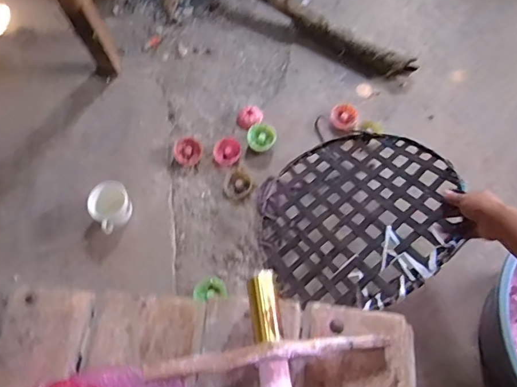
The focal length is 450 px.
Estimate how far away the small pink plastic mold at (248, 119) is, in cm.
106.2
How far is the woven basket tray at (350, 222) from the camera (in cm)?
84.8
